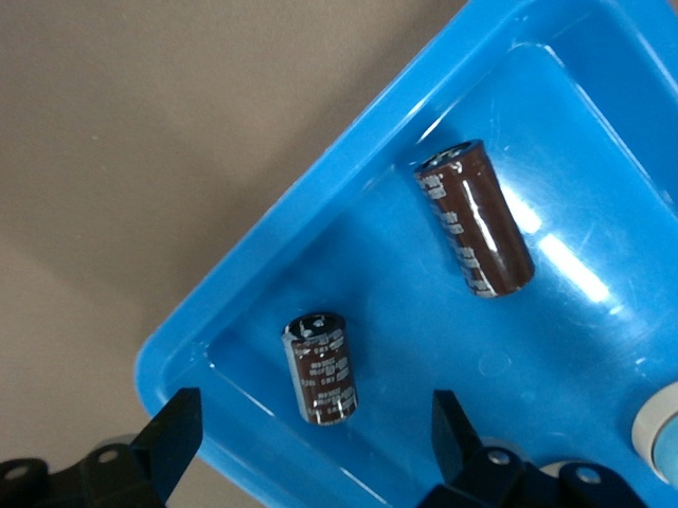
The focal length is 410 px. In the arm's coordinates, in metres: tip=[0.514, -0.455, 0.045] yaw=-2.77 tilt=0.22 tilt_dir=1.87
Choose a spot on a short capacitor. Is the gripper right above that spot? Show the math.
Short capacitor: pixel (319, 368)
Where the gripper would land: (320, 380)
Gap right in the image: about 0.000 m
Gap up in the image: about 0.005 m
Image right, in the arm's axes = (cos(yaw), sin(yaw)) = (cos(-2.77), sin(-2.77)) = (-0.932, -0.363)
Image up, in the arm's axes = (-sin(yaw), cos(yaw)) = (0.363, -0.932)
Move = gap right * image right + gap up * image up = 0.000 * (-0.932, -0.363) + 0.005 * (0.363, -0.932) = (0.002, -0.005) m
Target = tip + move = (0.514, -0.455) + (0.002, -0.005) = (0.516, -0.460) m
Distance to move = sqrt(0.002^2 + (-0.005)^2) = 0.005 m
Lined up (within 0.02 m)? 0.005 < 0.02, so yes
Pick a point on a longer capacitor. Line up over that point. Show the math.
Longer capacitor: pixel (474, 218)
Where the gripper would land: (320, 380)
Gap right in the image: about 0.063 m
Gap up in the image: about 0.074 m
Image right, in the arm's axes = (cos(yaw), sin(yaw)) = (cos(-2.77), sin(-2.77)) = (-0.932, -0.363)
Image up, in the arm's axes = (-sin(yaw), cos(yaw)) = (0.363, -0.932)
Move = gap right * image right + gap up * image up = 0.063 * (-0.932, -0.363) + 0.074 * (0.363, -0.932) = (-0.032, -0.092) m
Target = tip + move = (0.514, -0.455) + (-0.032, -0.092) = (0.482, -0.547) m
Distance to move = sqrt((-0.032)^2 + (-0.092)^2) = 0.097 m
Lined up already (within 0.02 m)? 0.097 >= 0.02, so no
